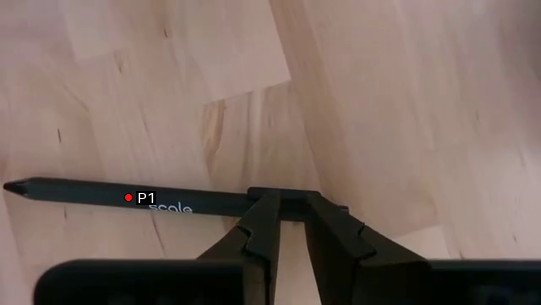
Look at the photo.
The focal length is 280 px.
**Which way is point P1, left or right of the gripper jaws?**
left

